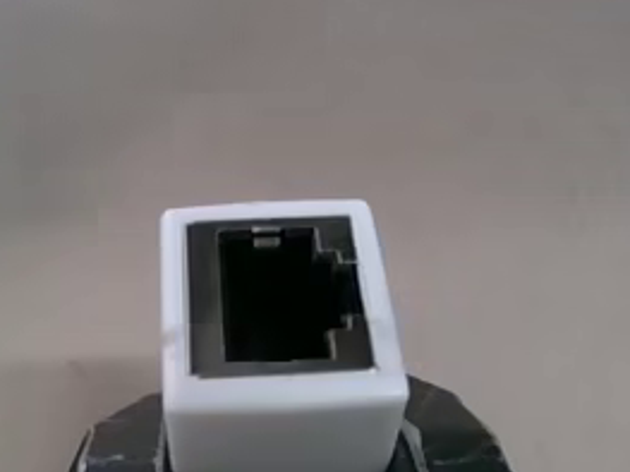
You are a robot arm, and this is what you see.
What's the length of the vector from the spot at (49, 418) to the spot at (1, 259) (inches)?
1 in
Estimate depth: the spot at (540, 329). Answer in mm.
118 mm, roughly.
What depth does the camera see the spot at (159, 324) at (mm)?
About 112 mm.
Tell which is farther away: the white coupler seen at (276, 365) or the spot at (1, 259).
That would be the spot at (1, 259).
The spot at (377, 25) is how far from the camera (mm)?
154 mm, roughly.
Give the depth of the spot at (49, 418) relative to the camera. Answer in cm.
It's roughly 10 cm from the lens.
